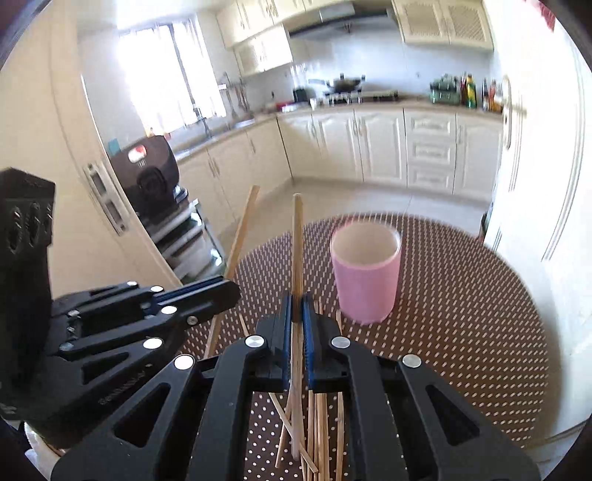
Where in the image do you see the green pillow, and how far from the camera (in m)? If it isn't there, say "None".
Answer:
None
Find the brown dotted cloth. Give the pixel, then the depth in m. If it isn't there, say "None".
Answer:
463,315, 0.23 metres
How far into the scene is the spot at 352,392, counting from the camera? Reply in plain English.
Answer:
0.05 metres.
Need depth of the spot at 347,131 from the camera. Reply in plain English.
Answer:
About 1.70 metres from the camera.
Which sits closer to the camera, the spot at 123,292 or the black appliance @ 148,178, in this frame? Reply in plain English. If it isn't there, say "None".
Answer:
the spot at 123,292
